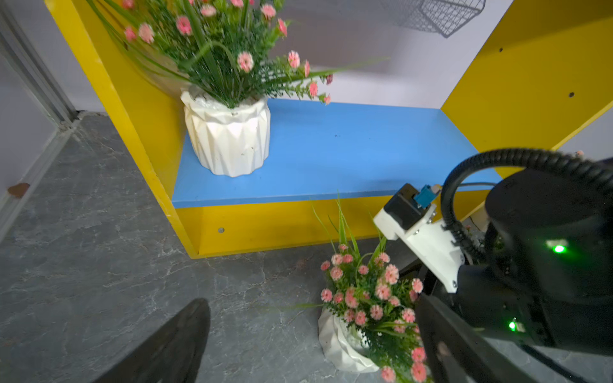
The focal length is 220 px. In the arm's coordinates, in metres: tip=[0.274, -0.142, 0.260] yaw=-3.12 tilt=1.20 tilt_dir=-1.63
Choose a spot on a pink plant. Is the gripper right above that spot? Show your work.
Pink plant: at (245, 59)
Going straight down, the gripper lands at: (270, 364)
Gap right in the picture ≈ -0.051 m
Gap up in the picture ≈ 0.129 m
Picture right, in the arm's axes = (cos(yaw), sin(yaw)) = (cos(-3.12), sin(-3.12)) = (-1.000, -0.022)
Picture up, in the arm's axes = (-sin(yaw), cos(yaw)) = (0.022, -1.000)
Move = gap right · picture right + gap up · picture up = -0.051 · (-1.000, -0.022) + 0.129 · (0.022, -1.000) = (0.054, -0.128) m
Target = tip + move = (0.274, -0.142) + (0.054, -0.128) = (0.328, -0.270) m
Length of the move = √(0.054² + (-0.128)²) = 0.139 m
Lined up (within 0.02 m)? 0.139 ≥ 0.02, so no
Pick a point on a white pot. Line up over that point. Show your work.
White pot: at (228, 133)
Going straight down, the gripper lands at: (270, 364)
Gap right in the picture ≈ -0.074 m
Gap up in the picture ≈ 0.158 m
Picture right, in the arm's axes = (cos(yaw), sin(yaw)) = (cos(-3.12), sin(-3.12)) = (-1.000, -0.022)
Picture up, in the arm's axes = (-sin(yaw), cos(yaw)) = (0.022, -1.000)
Move = gap right · picture right + gap up · picture up = -0.074 · (-1.000, -0.022) + 0.158 · (0.022, -1.000) = (0.077, -0.156) m
Target = tip + move = (0.274, -0.142) + (0.077, -0.156) = (0.351, -0.298) m
Length of the move = √(0.077² + (-0.156)²) = 0.174 m
Lined up already (within 0.02 m)? 0.174 ≥ 0.02, so no
